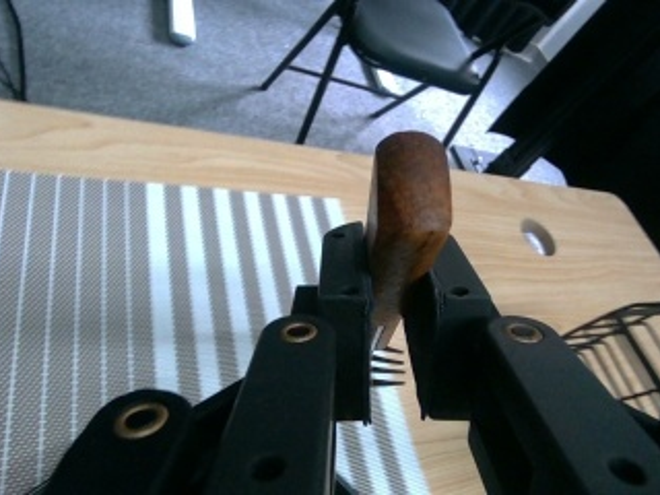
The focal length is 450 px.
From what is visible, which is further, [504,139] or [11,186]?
[504,139]

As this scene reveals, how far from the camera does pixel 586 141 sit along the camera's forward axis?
1539mm

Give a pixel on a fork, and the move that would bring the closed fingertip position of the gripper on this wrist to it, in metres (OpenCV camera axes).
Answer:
(405,219), offset (0.000, -0.012, -0.039)

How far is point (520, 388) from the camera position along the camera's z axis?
0.059 meters

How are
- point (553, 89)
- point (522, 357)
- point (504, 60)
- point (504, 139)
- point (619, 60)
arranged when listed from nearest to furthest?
point (522, 357)
point (619, 60)
point (553, 89)
point (504, 139)
point (504, 60)

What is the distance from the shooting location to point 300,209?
0.354 metres

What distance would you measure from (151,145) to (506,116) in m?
1.435

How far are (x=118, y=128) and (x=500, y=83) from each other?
89.28 inches

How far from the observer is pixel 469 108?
1169 mm

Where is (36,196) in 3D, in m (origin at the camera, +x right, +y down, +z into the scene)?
(-0.173, -0.030, 0.267)

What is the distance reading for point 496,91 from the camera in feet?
7.008

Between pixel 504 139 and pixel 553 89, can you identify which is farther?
pixel 504 139

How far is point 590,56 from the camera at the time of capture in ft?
4.220

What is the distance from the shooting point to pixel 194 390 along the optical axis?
24.6 cm

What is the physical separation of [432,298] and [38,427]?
0.212m

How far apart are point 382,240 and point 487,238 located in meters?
0.393

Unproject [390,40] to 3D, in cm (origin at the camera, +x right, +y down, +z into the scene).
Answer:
(13.3, -45.2, 97.1)

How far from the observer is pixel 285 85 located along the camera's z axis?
1.447 meters
